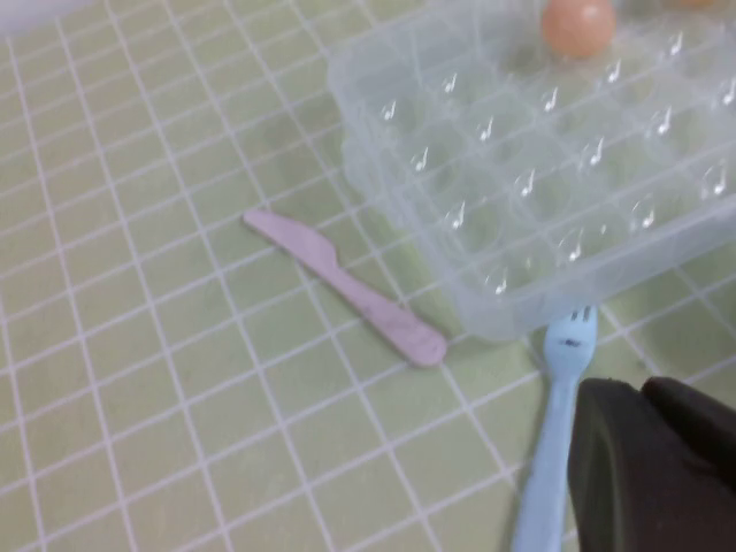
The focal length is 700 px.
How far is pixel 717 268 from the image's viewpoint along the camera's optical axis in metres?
0.393

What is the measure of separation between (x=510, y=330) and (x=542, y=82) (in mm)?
208

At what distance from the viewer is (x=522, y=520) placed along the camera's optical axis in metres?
0.338

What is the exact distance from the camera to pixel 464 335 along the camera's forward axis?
0.401 m

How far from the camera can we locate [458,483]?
356 mm

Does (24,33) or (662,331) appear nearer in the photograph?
(662,331)

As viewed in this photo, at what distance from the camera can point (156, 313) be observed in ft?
1.481

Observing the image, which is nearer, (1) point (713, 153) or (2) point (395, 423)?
(2) point (395, 423)

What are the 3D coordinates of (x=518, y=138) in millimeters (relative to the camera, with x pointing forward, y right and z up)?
(471, 99, 97)

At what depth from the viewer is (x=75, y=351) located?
44.8 centimetres

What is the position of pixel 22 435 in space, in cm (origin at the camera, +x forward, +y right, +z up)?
(42.1, -20.7, -9.1)

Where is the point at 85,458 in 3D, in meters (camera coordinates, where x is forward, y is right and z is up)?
(0.405, -0.163, -0.101)

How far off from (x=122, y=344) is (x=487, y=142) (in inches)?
10.72

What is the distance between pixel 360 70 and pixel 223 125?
12.2 cm

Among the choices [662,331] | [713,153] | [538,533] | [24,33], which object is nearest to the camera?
[538,533]

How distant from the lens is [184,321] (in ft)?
1.456

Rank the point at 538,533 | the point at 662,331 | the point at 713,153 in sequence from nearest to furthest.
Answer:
the point at 538,533 → the point at 662,331 → the point at 713,153

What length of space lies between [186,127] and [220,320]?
0.611ft

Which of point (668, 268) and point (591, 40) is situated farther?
point (591, 40)

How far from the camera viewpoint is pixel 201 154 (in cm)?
52.5

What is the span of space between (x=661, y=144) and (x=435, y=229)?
15.3 cm

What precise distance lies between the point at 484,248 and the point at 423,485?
0.487 feet

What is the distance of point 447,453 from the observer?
365 mm
